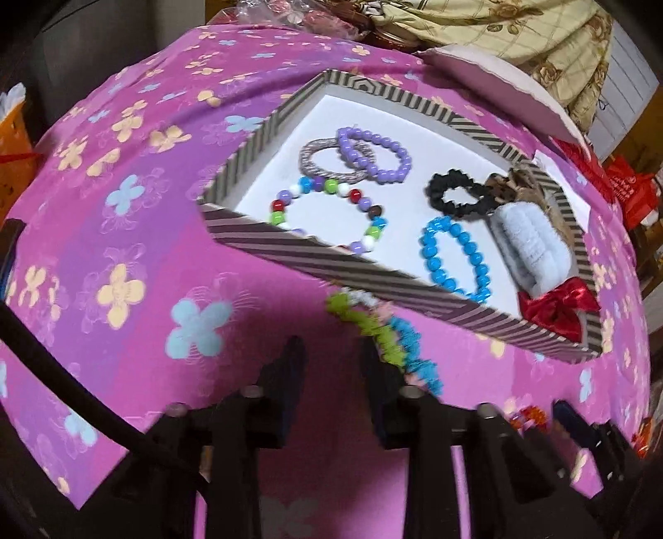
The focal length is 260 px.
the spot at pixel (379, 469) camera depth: 10.6 cm
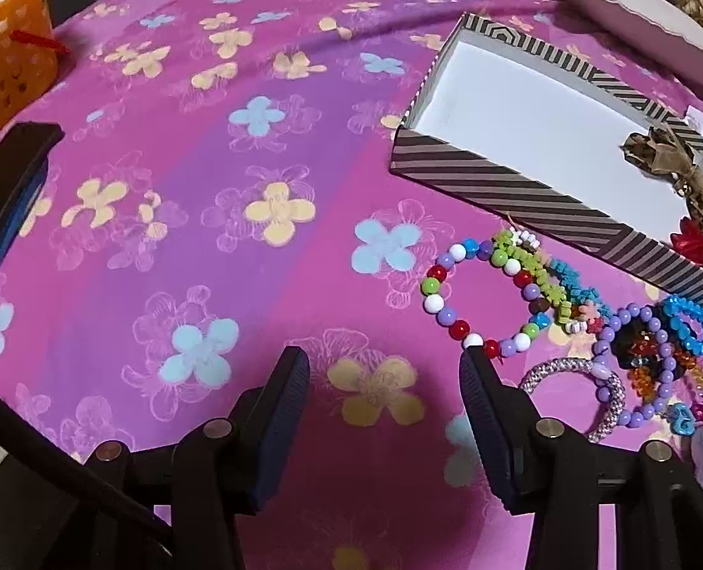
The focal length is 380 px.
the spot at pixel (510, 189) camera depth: 20.0 cm
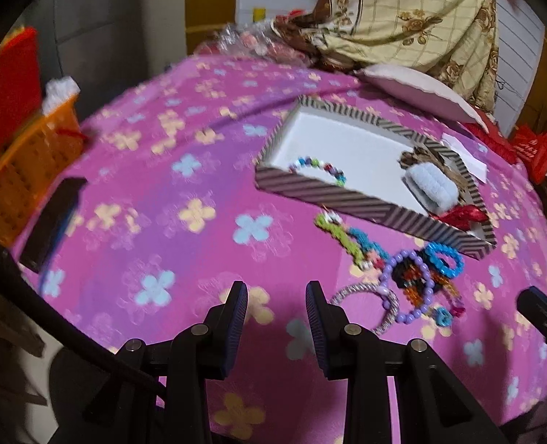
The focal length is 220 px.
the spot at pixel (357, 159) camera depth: 30.5 cm
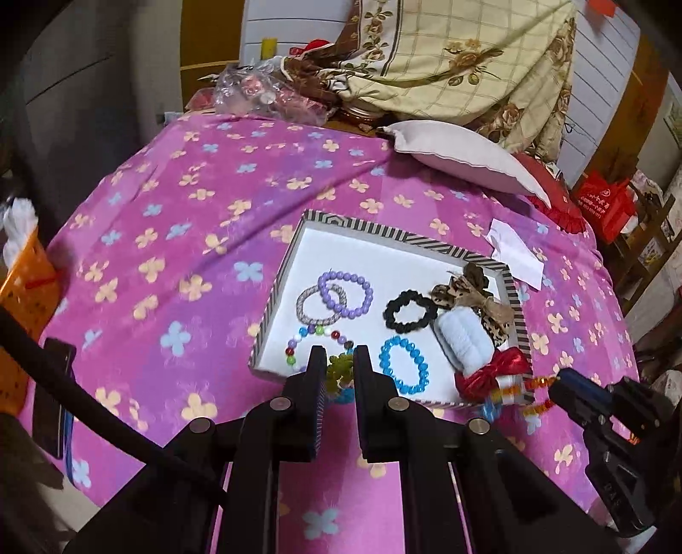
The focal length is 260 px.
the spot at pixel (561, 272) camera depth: 45.7 cm
